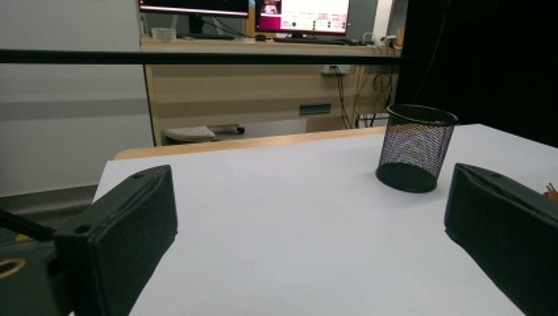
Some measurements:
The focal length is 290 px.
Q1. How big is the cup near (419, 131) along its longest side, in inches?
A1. 4.9

